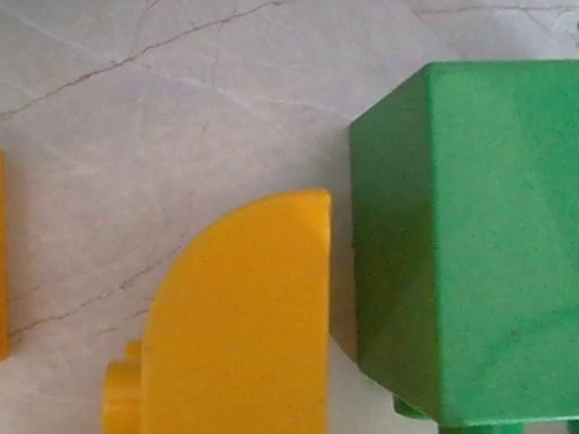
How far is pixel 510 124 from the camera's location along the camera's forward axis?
7.0cm

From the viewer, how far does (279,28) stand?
99mm

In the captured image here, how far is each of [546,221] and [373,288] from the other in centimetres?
2.6

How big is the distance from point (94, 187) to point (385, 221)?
0.04 metres

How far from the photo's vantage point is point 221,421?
60 mm

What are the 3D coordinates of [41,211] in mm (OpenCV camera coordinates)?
(-37, -1, 91)

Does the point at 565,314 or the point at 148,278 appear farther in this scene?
the point at 148,278

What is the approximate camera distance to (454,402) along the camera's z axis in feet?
0.22

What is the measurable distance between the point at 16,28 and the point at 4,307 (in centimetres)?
4.2

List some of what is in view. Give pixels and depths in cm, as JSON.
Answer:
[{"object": "green brick", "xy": [536, 245], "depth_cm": 7.0}, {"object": "arched yellow brick", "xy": [238, 397], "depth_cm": 6.0}]

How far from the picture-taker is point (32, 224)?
9.1 cm

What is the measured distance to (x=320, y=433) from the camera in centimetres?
6.1

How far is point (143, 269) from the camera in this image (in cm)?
9.3

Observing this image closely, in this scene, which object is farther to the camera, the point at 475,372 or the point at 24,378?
the point at 24,378

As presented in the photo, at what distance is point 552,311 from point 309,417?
28mm

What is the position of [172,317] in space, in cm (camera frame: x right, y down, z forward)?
(-1.1, 1.0, 6.0)

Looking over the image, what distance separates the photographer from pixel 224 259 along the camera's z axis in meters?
0.06
